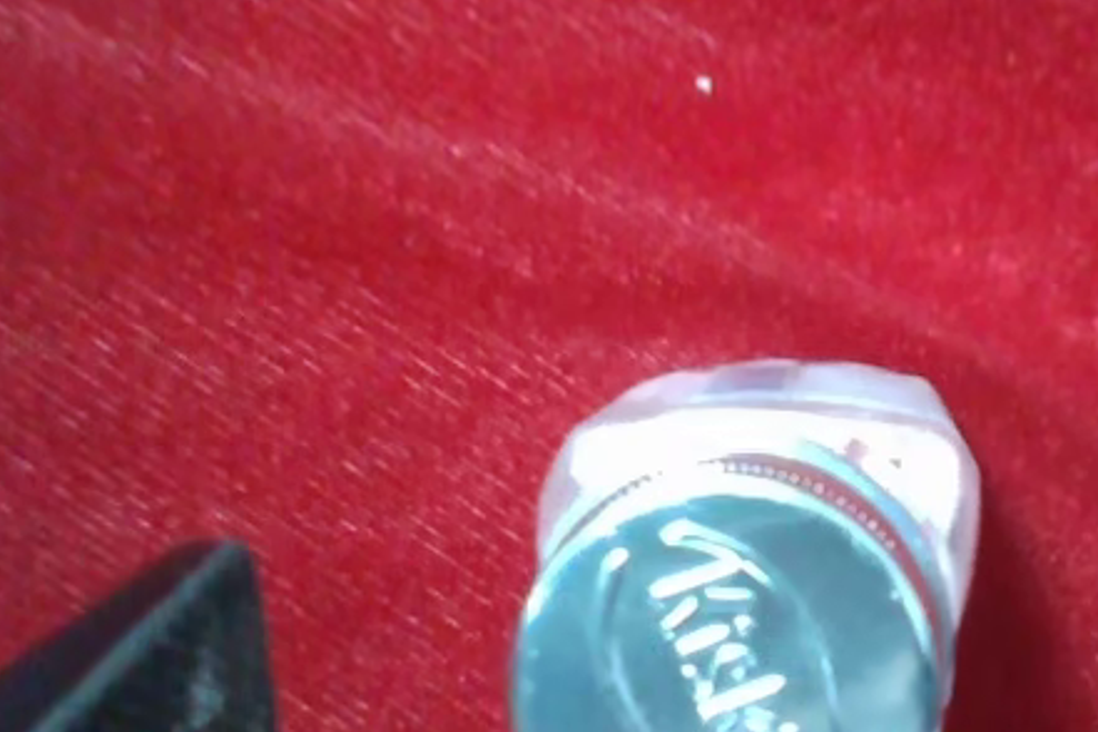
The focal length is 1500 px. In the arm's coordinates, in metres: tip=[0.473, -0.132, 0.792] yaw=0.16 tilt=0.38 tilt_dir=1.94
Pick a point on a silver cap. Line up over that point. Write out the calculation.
Silver cap: pixel (730, 663)
Going straight down, the gripper lands at: (819, 643)
Error right in the image: about -0.006 m
Error up in the image: about 0.003 m
Image right, in the arm's axes = (cos(yaw), sin(yaw)) = (cos(0.16), sin(0.16)) = (0.987, 0.159)
Image up, in the arm's axes = (-sin(yaw), cos(yaw)) = (-0.159, 0.987)
Move = error right * image right + error up * image up = -0.006 * (0.987, 0.159) + 0.003 * (-0.159, 0.987) = (-0.006, 0.002) m
Goal = tip + move = (0.473, -0.132) + (-0.006, 0.002) = (0.467, -0.130) m
Length of the move = sqrt((-0.006)^2 + 0.002^2) = 0.006 m
Lined up before moving (within 0.02 m)? 0.006 < 0.02, so yes
